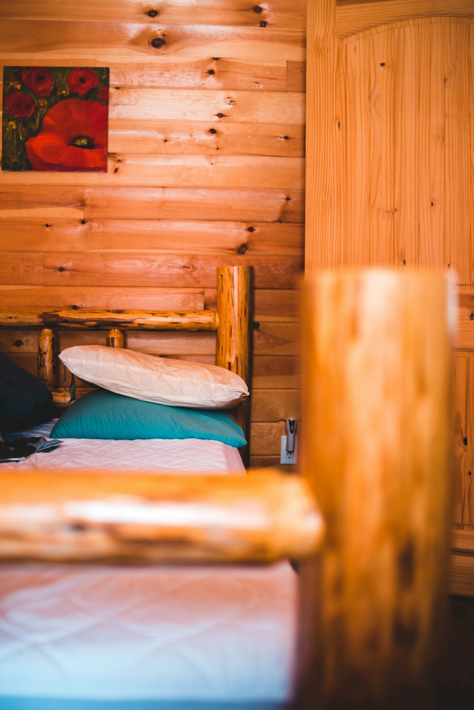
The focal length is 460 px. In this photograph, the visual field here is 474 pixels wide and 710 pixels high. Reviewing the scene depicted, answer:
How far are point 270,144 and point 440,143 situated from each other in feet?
2.42

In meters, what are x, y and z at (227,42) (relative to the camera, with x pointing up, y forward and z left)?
(1.41, 2.04, 0.04)

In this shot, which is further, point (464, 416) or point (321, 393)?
point (464, 416)

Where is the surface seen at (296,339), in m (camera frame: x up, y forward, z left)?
(0.07, 2.06, -0.27)

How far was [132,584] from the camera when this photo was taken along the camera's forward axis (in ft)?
2.22

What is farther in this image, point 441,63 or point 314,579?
point 441,63

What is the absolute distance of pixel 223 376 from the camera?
5.33 feet

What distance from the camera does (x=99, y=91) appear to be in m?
2.03

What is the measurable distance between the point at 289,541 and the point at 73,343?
1.86m

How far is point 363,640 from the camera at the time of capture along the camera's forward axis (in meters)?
0.41

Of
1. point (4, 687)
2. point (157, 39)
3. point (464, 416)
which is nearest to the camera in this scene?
point (4, 687)

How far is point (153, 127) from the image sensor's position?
6.72ft

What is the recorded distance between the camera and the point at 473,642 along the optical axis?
52.8 inches

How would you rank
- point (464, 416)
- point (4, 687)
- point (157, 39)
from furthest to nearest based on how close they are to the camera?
point (157, 39) → point (464, 416) → point (4, 687)

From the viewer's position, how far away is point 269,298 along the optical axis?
212cm

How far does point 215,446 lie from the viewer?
1362mm

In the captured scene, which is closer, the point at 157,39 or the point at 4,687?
the point at 4,687

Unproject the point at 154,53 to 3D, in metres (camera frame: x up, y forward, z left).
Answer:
(1.35, 2.04, 0.37)

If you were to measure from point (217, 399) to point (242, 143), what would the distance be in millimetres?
1235

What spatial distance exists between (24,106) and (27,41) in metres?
0.28

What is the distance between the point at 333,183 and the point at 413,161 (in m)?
0.30

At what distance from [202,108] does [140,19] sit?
1.54 ft

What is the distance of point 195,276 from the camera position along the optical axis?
6.85ft
